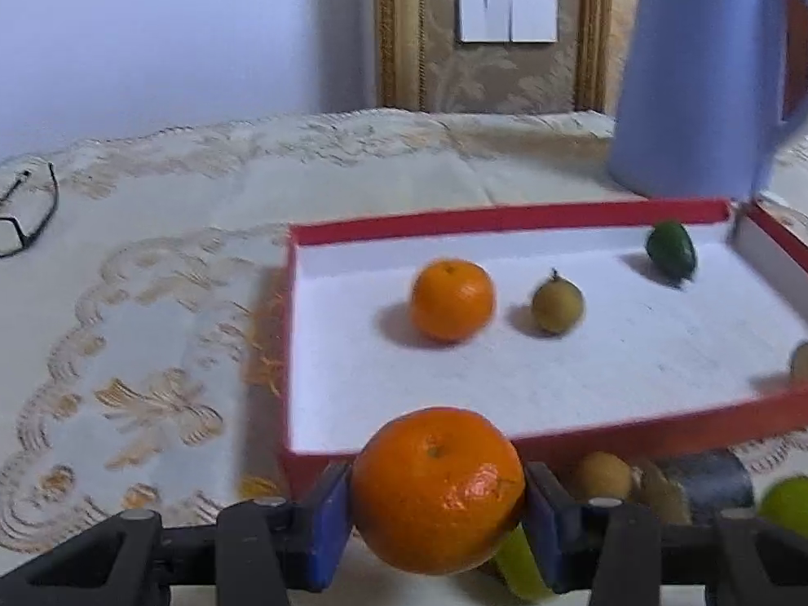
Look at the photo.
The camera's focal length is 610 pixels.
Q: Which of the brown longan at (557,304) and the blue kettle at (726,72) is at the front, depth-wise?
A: The brown longan, it seems.
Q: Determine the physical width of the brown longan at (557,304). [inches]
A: Close to 1.1 inches.
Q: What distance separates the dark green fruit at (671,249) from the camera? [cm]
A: Depth: 36.1 centimeters.
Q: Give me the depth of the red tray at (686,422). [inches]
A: Approximately 8.9 inches.
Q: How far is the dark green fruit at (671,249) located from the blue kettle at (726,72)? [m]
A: I get 0.185 meters.
